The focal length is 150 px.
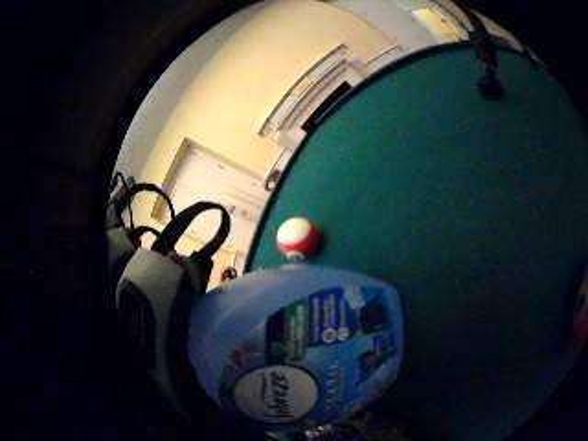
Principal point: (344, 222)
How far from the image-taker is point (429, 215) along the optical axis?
112mm

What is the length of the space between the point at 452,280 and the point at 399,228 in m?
0.065

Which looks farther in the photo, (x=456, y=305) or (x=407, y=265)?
(x=407, y=265)

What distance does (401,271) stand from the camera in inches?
4.41

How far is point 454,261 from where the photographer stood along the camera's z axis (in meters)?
0.083

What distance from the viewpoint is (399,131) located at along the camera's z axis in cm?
18.5

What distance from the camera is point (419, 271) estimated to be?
0.327 feet

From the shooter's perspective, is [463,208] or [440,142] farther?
[440,142]

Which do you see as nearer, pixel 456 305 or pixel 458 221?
pixel 456 305

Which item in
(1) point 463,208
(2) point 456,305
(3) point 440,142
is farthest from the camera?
(3) point 440,142

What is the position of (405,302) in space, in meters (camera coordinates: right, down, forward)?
(0.046, 0.061, 0.098)

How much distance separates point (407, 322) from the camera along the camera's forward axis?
0.291ft

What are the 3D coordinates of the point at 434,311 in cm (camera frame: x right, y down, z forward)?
(6.1, 6.1, 7.8)

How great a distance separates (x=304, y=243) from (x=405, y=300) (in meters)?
0.140

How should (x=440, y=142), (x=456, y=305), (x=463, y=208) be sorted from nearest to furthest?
(x=456, y=305), (x=463, y=208), (x=440, y=142)

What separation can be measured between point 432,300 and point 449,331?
0.027m

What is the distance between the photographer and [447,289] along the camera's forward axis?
79 millimetres

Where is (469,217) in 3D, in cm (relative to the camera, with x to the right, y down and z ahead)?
(9.0, -0.3, 8.4)

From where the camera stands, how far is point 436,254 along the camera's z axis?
9.5cm

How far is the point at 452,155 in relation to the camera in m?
0.109

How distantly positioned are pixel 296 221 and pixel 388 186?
0.131m

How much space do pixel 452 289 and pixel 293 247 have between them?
0.596 ft

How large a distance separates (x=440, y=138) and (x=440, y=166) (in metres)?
0.042
